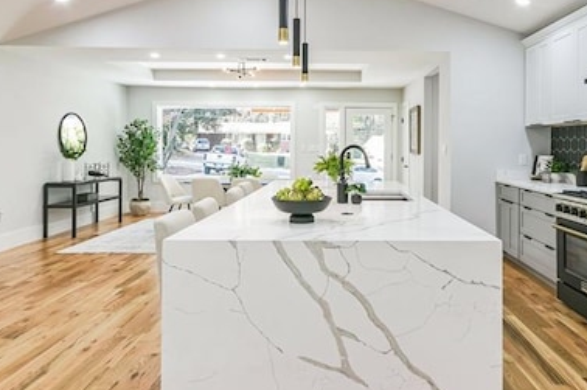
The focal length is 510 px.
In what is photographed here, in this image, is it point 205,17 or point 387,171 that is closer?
point 205,17

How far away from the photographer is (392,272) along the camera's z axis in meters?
1.83

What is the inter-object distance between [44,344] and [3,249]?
11.2ft

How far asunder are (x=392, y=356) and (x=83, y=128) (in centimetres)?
731

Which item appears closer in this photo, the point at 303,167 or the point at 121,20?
the point at 121,20

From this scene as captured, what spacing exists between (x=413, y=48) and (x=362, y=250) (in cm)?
389

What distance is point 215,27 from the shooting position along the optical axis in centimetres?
529

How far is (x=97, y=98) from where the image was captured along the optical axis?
861cm

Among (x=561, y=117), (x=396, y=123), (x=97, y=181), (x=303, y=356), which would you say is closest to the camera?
(x=303, y=356)

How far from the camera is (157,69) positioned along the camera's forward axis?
885 cm

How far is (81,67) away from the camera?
7.79 meters

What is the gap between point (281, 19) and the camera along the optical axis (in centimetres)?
278

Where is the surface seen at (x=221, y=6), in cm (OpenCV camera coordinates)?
(-74, -196, 527)

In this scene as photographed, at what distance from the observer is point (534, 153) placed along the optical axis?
17.2 feet

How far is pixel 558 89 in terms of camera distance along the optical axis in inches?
173

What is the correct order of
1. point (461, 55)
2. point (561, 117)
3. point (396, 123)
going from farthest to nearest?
point (396, 123), point (461, 55), point (561, 117)

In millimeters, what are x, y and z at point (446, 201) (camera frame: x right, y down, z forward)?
(1675, 67, 5413)

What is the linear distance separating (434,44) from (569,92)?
152 centimetres

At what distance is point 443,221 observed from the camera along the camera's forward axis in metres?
2.25

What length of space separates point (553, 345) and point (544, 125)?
2691 millimetres

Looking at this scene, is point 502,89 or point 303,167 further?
point 303,167

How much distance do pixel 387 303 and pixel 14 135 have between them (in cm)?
603

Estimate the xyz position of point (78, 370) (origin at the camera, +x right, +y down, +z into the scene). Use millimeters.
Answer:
(-1129, 925, 3022)
